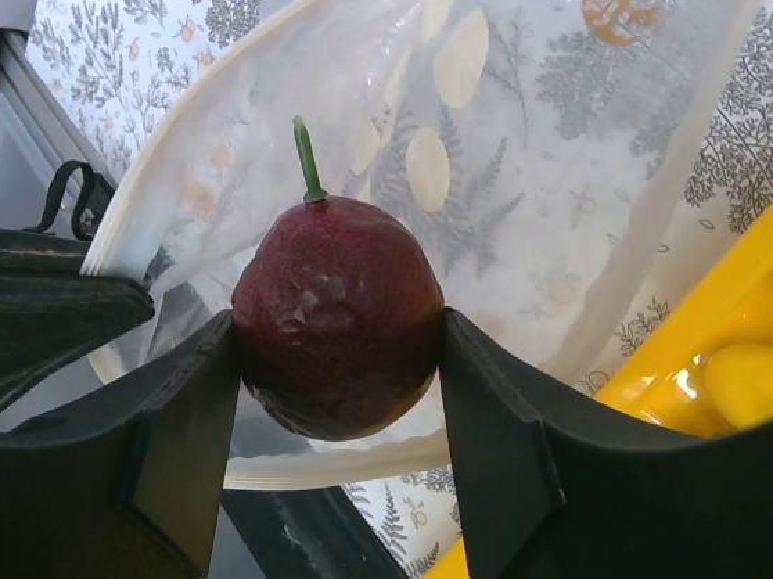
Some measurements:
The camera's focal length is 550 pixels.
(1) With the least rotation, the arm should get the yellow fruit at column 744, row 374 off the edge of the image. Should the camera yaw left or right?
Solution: Left.
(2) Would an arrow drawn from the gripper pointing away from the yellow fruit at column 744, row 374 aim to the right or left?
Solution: Left.
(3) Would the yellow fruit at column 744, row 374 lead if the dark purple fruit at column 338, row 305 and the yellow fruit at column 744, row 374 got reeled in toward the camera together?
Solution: No.
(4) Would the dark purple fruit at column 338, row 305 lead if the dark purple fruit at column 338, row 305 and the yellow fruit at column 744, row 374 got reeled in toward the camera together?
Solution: Yes.
